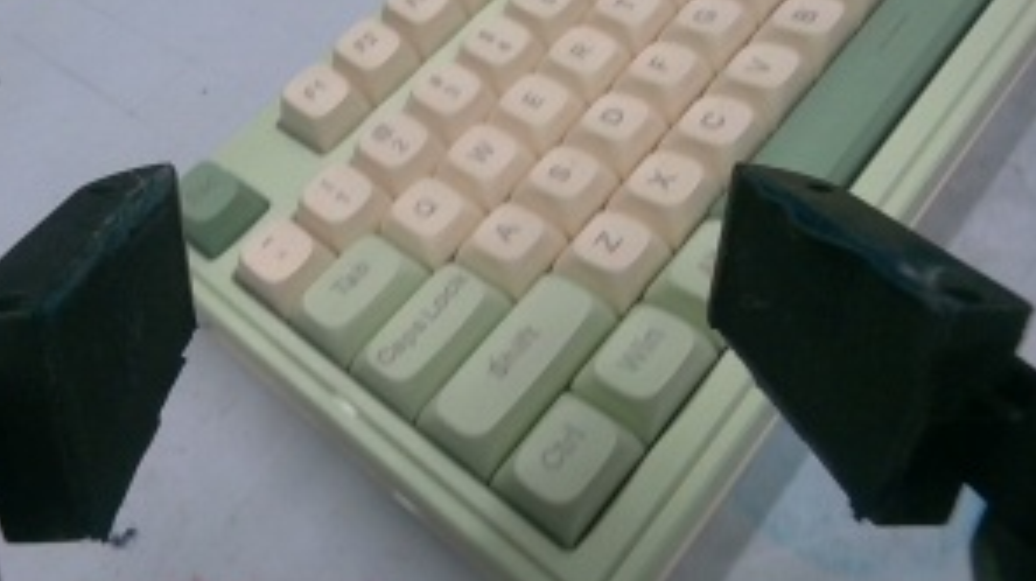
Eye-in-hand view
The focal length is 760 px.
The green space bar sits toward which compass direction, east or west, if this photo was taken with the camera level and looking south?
west
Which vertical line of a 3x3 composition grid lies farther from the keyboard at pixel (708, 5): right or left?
left
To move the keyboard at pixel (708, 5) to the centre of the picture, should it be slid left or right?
left
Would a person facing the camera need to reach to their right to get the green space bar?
no
